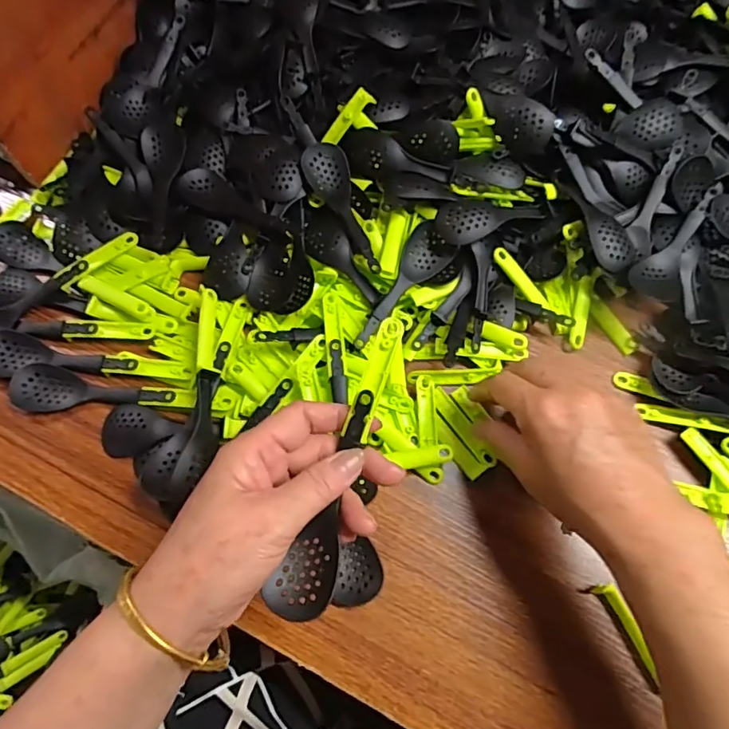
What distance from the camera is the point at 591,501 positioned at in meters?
0.293

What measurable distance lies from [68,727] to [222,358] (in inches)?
9.94

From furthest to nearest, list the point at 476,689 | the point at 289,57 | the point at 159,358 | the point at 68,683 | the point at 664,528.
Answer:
the point at 289,57
the point at 159,358
the point at 476,689
the point at 664,528
the point at 68,683

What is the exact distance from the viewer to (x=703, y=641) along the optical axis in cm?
25.7

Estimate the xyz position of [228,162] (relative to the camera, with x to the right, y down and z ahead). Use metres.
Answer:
(-0.126, -0.188, 0.475)

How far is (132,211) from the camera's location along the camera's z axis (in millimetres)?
464

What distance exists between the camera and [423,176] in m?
0.449

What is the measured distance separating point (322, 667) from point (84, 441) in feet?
0.815

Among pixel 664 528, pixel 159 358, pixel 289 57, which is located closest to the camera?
pixel 664 528

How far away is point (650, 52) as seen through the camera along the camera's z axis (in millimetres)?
483

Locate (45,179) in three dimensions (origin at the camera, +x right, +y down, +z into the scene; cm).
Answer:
(-30.0, -17.4, 48.1)

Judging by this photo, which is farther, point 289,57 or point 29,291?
point 289,57

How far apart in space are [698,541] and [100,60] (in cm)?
61.9

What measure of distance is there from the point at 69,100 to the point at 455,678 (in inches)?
23.06

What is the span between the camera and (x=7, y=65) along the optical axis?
1.364 feet

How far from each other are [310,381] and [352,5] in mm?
406

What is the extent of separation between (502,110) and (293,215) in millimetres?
203

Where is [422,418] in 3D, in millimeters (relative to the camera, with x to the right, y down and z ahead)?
(46, 43, 409)

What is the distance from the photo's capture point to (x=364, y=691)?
345 millimetres

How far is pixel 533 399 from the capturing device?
321mm

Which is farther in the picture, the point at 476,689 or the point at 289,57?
the point at 289,57

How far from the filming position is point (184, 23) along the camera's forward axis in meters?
0.503

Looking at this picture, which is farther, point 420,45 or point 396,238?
point 420,45
